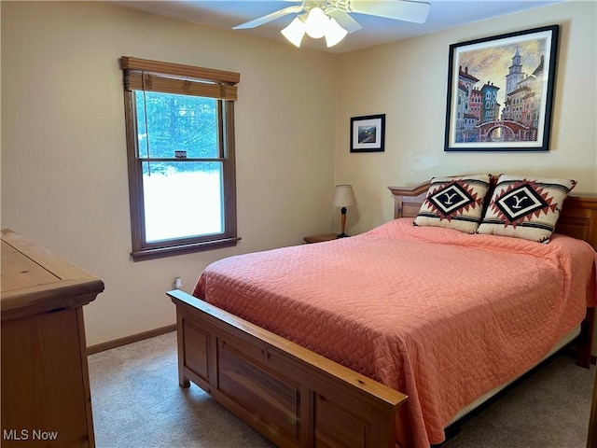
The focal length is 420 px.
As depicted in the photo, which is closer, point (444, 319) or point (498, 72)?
point (444, 319)

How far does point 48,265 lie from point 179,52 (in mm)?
2735

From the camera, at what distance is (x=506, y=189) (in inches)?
114

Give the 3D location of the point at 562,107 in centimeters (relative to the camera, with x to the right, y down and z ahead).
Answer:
(181, -80, 291)

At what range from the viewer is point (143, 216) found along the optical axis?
3182 mm

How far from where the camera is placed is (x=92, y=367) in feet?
9.29

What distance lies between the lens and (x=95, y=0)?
2828mm

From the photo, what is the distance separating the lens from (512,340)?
1993 mm

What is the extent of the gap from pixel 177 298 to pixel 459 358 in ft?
5.09

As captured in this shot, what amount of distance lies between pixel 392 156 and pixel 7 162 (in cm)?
299

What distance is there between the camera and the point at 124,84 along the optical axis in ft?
9.80

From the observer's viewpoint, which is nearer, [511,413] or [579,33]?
[511,413]

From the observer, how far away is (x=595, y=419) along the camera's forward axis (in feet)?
3.27

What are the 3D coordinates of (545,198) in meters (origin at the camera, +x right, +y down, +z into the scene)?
(1.58, -0.16, 2.71)

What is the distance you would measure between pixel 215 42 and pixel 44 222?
189 cm

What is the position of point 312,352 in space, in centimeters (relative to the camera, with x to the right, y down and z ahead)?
(6, 53, 176)

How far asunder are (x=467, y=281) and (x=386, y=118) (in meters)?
2.26

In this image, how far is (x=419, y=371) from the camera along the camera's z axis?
1545 mm

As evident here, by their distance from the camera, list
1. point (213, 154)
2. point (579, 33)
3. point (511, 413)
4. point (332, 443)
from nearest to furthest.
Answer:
point (332, 443) → point (511, 413) → point (579, 33) → point (213, 154)

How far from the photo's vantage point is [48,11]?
2.66 meters

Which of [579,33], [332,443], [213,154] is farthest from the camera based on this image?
[213,154]

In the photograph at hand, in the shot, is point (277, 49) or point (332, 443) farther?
point (277, 49)

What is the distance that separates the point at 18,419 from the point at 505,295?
1.92 metres
